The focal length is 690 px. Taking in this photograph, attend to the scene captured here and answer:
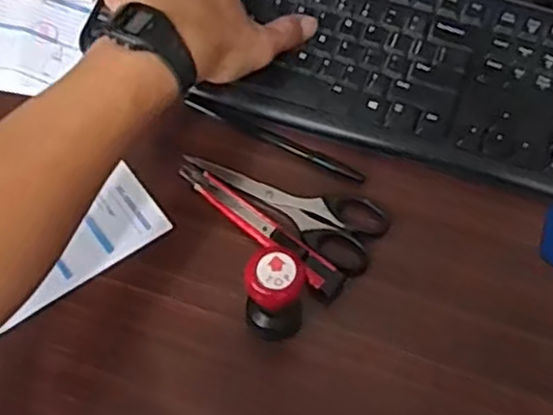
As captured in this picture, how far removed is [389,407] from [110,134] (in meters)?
0.25

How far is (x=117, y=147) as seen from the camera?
0.39 m

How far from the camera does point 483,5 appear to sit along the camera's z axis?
0.56 m

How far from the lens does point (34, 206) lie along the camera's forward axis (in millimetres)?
351

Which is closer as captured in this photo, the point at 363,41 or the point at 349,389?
the point at 349,389

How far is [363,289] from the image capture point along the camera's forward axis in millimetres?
478

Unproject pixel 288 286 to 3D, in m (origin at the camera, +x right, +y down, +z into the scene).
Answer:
(0.007, 0.046, 0.395)

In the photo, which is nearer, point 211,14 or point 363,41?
point 211,14

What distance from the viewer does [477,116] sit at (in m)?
0.52

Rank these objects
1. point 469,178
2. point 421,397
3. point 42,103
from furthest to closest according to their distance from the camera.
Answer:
point 469,178 → point 421,397 → point 42,103

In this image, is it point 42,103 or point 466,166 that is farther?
point 466,166

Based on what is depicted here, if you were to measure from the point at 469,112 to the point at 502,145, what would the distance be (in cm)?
3.4

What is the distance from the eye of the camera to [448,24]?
0.55 metres

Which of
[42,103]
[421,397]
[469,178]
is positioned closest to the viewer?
[42,103]

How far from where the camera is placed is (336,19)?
1.810 feet

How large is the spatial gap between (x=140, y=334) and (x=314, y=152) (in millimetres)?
187

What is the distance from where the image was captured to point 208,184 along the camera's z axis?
507mm

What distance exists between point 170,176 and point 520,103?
26.2cm

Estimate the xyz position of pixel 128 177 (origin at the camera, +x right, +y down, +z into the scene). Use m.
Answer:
(-0.109, -0.021, 0.512)

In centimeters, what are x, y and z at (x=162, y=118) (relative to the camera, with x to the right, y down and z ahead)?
(-8.7, -6.6, 53.9)

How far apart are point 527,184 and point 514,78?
83 millimetres

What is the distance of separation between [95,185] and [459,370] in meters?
0.26

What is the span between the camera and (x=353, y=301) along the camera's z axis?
47.5 centimetres
